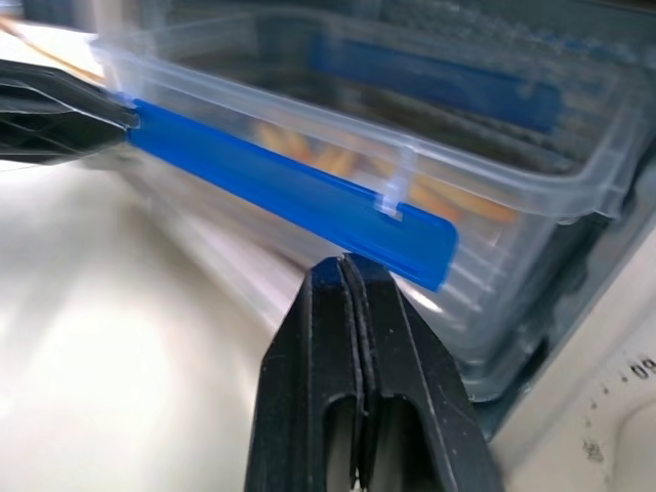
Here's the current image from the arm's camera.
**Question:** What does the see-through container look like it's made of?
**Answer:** It looks like it's made of clear plastic.

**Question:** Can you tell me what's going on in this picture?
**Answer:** Black gripper fingers are close to a clear container with blue latches along its sides and some blurry orange-yellow pieces inside, next to a pale, shiny surface.

**Question:** Tell me which of the surface at (97,272) and the blue clip at (293,196) is more distant from the lens.
**Answer:** surface at (97,272)

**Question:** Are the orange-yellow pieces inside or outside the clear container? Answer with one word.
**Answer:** Inside

